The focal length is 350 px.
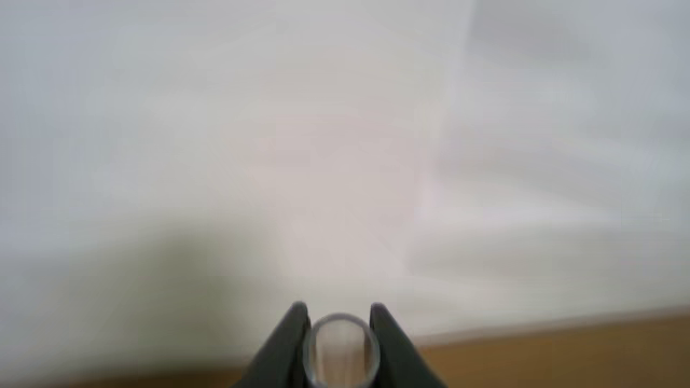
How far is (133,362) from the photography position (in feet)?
1.427

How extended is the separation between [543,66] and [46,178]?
0.460m

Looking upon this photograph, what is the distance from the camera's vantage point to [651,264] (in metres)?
0.540

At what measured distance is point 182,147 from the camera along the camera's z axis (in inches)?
11.77

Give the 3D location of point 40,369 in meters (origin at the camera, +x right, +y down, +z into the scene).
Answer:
(-0.350, 0.204, 0.406)

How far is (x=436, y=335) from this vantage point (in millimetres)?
512

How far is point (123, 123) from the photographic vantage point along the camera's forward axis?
0.914 ft

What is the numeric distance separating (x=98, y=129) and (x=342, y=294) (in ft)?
1.061

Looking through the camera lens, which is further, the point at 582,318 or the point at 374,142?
the point at 582,318

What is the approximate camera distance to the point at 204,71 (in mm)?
271

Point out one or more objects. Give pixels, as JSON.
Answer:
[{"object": "clear test tube", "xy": [342, 351]}]

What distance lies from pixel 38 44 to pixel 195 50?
0.346 feet

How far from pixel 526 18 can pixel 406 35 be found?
11.7 cm

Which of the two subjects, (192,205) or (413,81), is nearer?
(413,81)

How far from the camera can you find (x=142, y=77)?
263 millimetres

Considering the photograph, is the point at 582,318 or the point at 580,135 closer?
the point at 580,135

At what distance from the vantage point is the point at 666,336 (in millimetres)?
547

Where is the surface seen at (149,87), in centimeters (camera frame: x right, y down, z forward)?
(-14.5, -8.2, 26.6)
